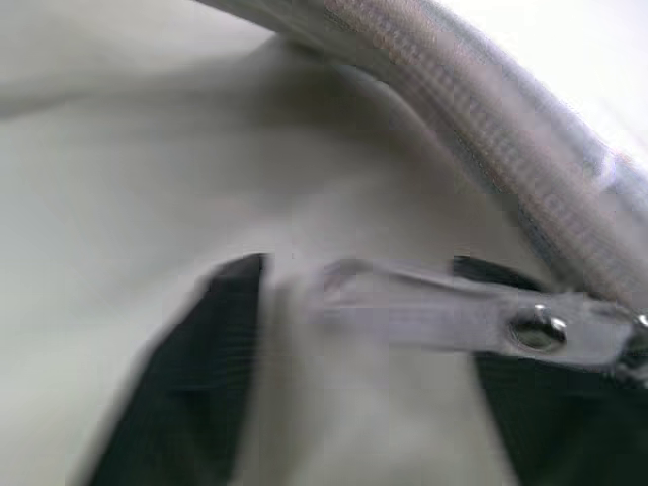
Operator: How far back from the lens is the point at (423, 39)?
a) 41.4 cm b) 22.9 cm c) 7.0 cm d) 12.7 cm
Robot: c)
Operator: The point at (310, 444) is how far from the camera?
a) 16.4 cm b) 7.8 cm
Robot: b)
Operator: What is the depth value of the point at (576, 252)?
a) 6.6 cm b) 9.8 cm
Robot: a)
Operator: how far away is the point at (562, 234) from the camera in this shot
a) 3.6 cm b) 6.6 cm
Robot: b)
